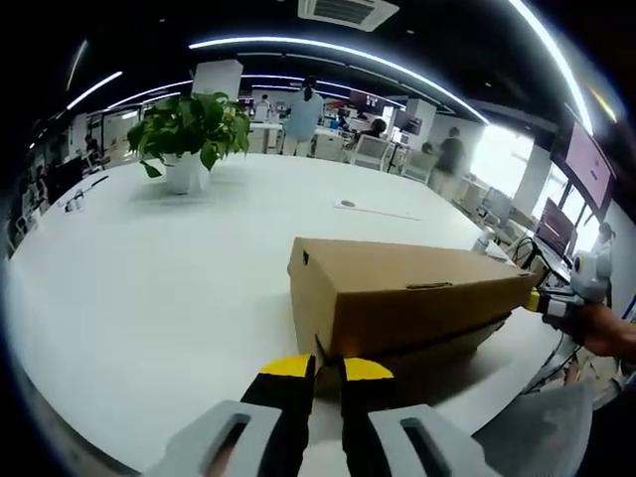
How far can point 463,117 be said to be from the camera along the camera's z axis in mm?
3531

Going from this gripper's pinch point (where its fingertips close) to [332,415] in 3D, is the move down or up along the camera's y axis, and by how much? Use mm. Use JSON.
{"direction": "down", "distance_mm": 108}

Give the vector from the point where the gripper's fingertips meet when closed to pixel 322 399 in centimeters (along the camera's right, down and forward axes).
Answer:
(-0.2, 9.5, 5.7)

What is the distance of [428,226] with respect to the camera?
0.605m

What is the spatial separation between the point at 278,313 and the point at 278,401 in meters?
0.201

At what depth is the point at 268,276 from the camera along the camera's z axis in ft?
1.003

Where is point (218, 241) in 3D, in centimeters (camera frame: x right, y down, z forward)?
(-19.8, -3.1, 34.3)

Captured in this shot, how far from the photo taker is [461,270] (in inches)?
5.74

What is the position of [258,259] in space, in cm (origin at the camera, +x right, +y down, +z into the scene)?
(-11.2, 0.1, 33.1)

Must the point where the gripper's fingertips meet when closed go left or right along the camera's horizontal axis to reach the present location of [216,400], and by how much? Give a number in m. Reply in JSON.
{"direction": "left", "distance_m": 0.108}

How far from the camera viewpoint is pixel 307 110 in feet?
6.936

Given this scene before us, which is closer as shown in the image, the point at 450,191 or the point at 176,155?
the point at 176,155

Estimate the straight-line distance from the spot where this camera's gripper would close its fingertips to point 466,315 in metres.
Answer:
0.109

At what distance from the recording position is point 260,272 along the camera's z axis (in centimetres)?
30.9

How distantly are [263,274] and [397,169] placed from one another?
354.9cm

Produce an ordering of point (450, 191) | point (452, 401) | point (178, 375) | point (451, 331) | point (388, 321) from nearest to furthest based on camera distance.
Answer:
1. point (388, 321)
2. point (451, 331)
3. point (178, 375)
4. point (452, 401)
5. point (450, 191)

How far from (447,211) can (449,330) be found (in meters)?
0.877

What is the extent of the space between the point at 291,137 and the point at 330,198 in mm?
2300

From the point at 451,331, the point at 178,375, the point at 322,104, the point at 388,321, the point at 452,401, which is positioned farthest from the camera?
the point at 322,104

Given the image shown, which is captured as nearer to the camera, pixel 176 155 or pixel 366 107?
pixel 176 155

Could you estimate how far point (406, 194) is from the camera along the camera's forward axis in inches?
33.05

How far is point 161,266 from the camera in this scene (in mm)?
264

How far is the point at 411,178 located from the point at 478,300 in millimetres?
3267

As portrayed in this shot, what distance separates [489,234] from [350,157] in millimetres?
2471

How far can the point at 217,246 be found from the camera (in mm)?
333

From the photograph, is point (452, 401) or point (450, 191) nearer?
point (452, 401)

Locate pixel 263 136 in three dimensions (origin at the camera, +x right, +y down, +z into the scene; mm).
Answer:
(-908, -1752, 2532)
